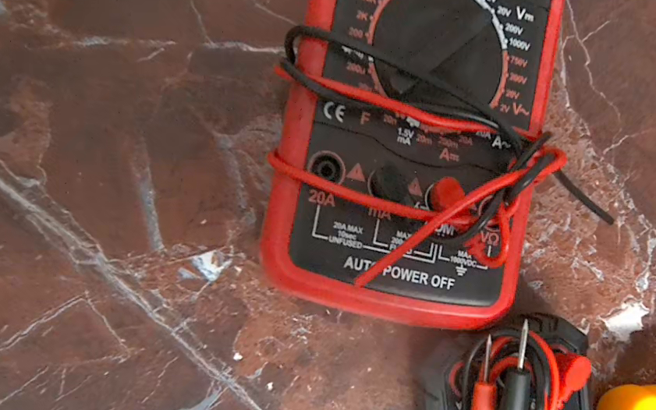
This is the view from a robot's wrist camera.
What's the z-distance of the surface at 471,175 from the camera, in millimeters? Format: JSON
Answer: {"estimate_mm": 170}
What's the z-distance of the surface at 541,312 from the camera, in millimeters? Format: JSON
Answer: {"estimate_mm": 205}
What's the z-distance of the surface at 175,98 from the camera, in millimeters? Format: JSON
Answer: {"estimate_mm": 203}
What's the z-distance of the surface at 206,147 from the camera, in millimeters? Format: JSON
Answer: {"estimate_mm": 202}
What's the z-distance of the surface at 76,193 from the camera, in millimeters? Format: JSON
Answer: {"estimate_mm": 198}
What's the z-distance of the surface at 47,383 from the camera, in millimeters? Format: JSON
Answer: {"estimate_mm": 193}
